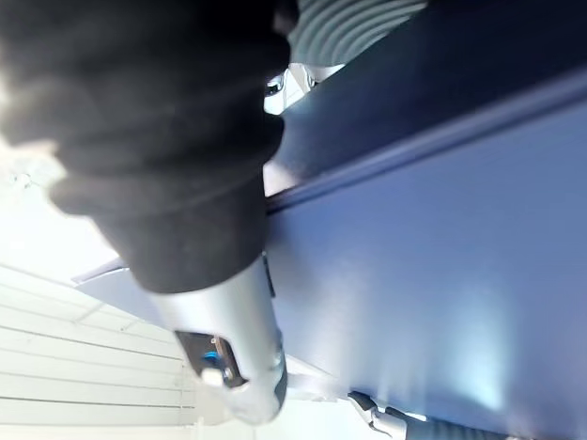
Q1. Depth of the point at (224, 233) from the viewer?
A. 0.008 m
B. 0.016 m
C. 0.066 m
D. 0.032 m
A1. C. 0.066 m

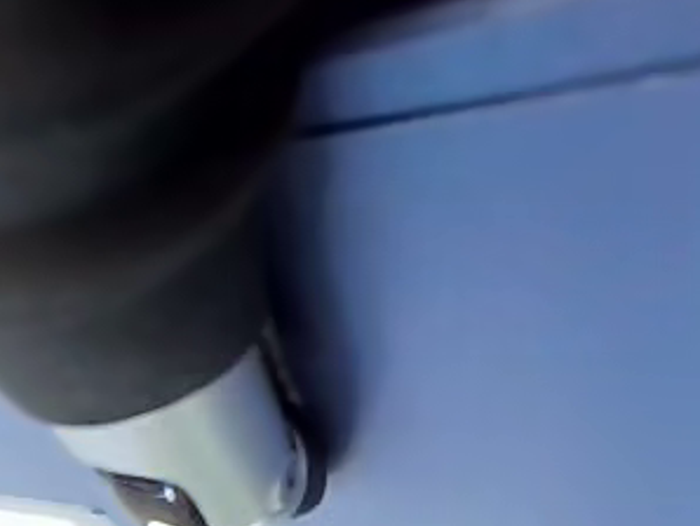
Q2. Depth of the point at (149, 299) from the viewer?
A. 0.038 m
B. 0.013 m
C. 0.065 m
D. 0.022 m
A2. C. 0.065 m

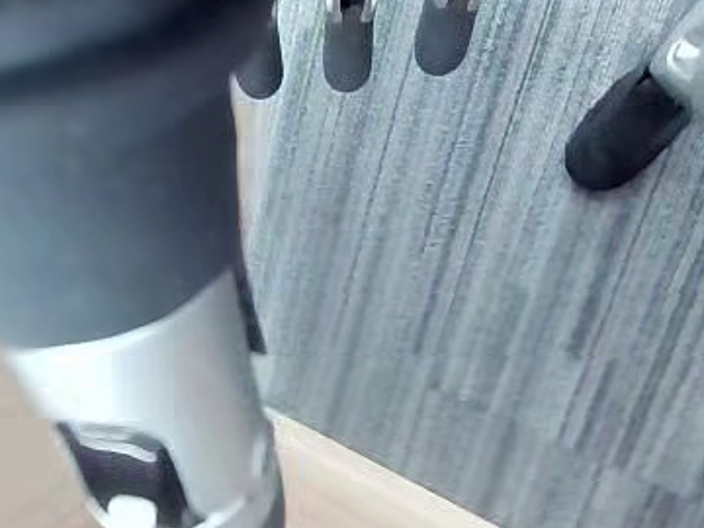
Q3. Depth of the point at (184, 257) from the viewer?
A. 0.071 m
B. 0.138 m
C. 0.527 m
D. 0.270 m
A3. A. 0.071 m

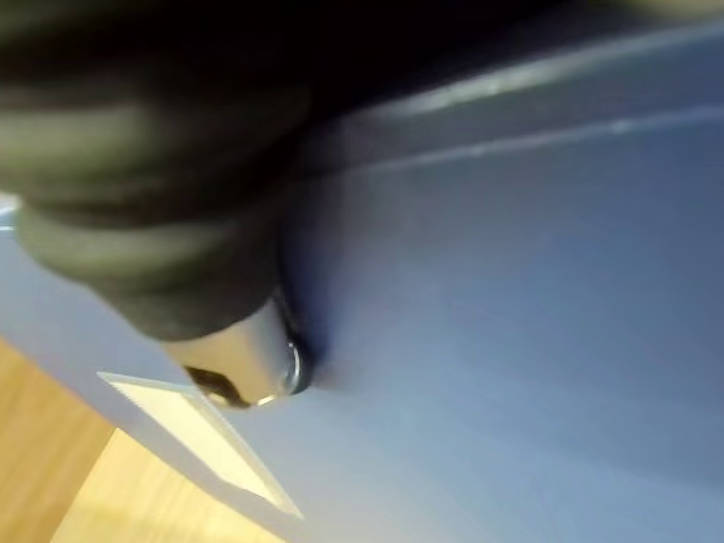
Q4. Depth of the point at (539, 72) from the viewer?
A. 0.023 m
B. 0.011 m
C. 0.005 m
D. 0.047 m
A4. D. 0.047 m

